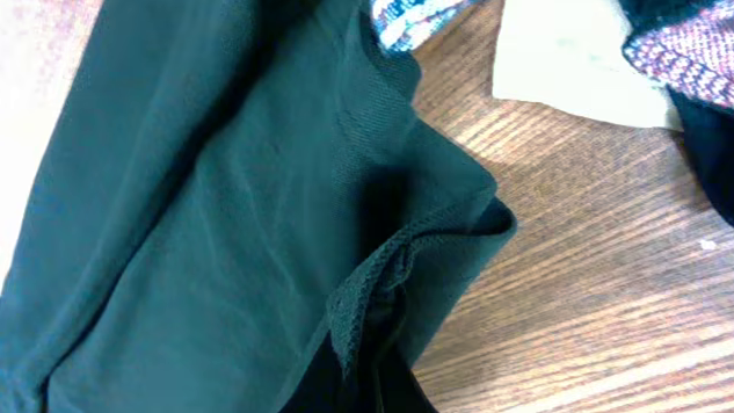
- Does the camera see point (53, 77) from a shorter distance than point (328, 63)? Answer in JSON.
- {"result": false}
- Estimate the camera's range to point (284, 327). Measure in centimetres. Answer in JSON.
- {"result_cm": 17.3}
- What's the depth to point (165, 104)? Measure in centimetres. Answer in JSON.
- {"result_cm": 15.6}
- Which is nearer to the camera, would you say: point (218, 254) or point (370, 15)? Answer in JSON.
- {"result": "point (370, 15)"}
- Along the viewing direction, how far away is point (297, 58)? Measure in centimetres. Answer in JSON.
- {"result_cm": 14.0}
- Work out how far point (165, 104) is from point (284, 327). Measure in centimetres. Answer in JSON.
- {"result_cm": 11.0}
